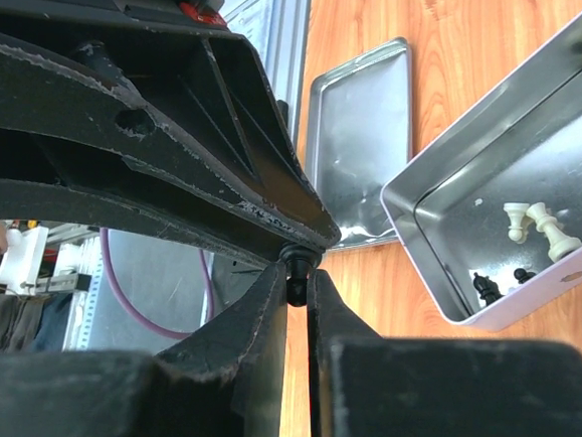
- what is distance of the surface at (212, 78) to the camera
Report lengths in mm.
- Around 135mm.
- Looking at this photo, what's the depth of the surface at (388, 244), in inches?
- Around 14.0in.
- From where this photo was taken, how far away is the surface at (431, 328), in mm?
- Around 309mm.
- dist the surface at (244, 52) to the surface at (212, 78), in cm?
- Around 2.1cm.
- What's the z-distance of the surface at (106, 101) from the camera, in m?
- Around 0.099m.
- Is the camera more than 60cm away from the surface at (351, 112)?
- No.
